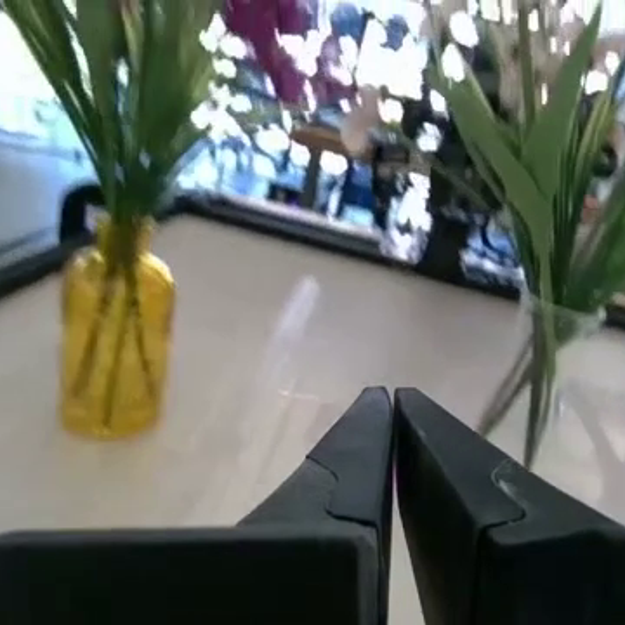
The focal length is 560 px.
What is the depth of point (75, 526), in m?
0.292
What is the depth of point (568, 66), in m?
0.235
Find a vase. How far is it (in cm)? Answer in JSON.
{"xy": [118, 285], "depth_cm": 32.3}
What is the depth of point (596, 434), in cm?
49.5
